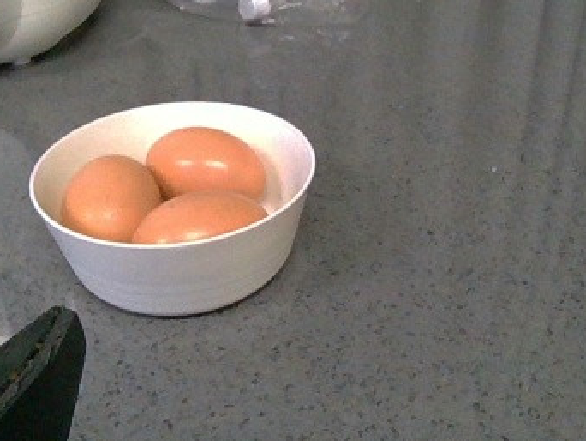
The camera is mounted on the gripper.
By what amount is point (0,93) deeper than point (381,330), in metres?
0.191 meters.
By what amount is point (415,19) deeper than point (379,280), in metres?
0.284 meters.
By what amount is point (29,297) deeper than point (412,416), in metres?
0.051 meters.
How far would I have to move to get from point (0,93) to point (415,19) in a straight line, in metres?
0.341 meters.
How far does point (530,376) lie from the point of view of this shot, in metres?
0.253 meters.
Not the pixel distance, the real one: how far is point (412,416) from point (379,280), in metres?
0.071 meters.
